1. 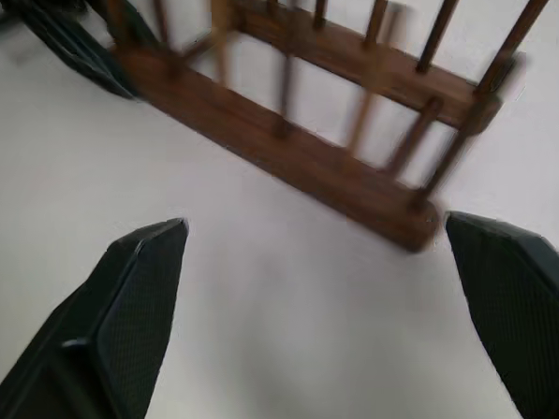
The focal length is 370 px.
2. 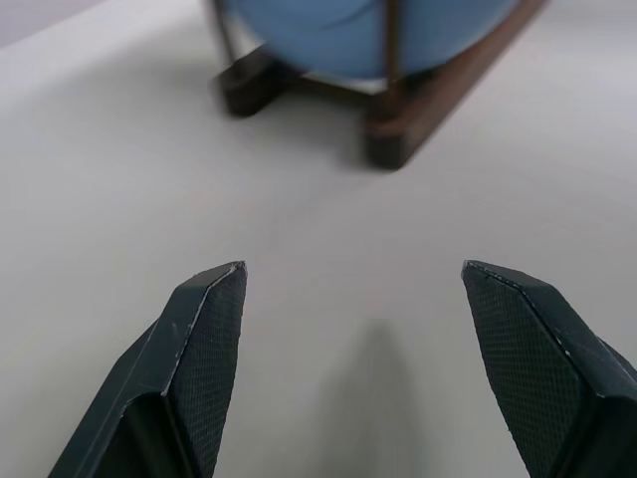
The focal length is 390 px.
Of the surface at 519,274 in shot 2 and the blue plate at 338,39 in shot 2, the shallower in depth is the surface at 519,274 in shot 2.
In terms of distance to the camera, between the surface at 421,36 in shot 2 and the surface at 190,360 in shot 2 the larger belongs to the surface at 421,36 in shot 2.
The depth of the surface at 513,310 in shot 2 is 3.1 in.
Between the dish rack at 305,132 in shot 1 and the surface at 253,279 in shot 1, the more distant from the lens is the dish rack at 305,132 in shot 1.
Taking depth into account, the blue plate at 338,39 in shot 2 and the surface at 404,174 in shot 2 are 2.4 in apart.
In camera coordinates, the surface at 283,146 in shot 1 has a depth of 7.6 in.
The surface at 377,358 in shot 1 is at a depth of 5.6 in.
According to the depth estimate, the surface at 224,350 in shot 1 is 5.7 in from the camera.
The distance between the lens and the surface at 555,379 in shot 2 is 2.5 in.
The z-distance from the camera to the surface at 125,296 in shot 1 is 2.5 in.
